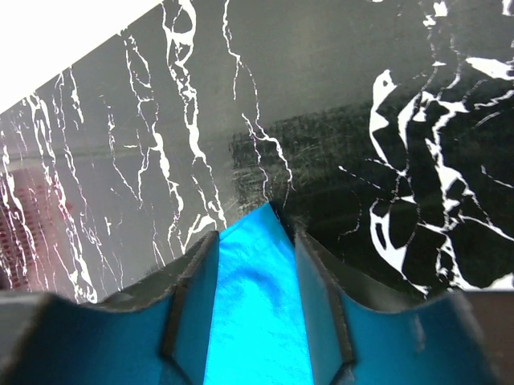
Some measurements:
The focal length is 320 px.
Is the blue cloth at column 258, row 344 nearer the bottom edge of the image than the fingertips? Yes.
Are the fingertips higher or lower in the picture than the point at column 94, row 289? Higher.
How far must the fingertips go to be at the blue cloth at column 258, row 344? 73 millimeters.
